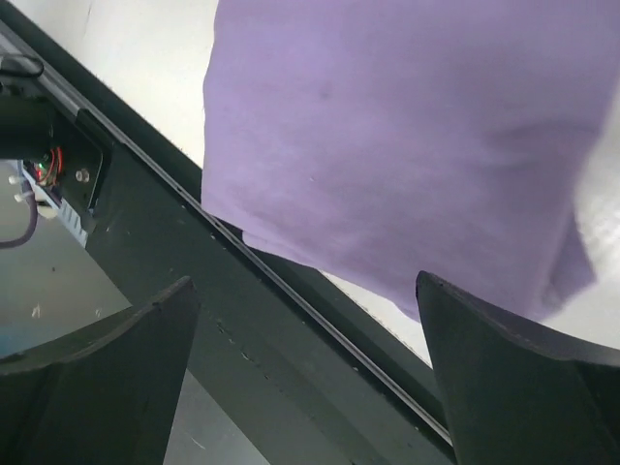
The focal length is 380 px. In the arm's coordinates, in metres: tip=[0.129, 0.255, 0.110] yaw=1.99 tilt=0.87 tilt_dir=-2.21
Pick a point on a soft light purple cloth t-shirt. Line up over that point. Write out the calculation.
Soft light purple cloth t-shirt: at (392, 139)
Spot straight below the gripper: (391, 243)
Offset right in the picture ≈ 0.000 m
Offset up in the picture ≈ 0.064 m
Picture right, in the arm's axes = (cos(yaw), sin(yaw)) = (cos(1.99), sin(1.99)) = (-0.407, 0.913)
Picture up, in the arm's axes = (-sin(yaw), cos(yaw)) = (-0.913, -0.407)
Move = offset right × picture right + offset up × picture up = 0.000 × (-0.407, 0.913) + 0.064 × (-0.913, -0.407) = (-0.058, -0.026) m
Goal = tip + move = (0.129, 0.255) + (-0.058, -0.026) = (0.071, 0.229) m
Distance to move = √((-0.058)² + (-0.026)²) = 0.064 m
Lined up to begin with (within 0.02 m)? 0.064 ≥ 0.02, so no
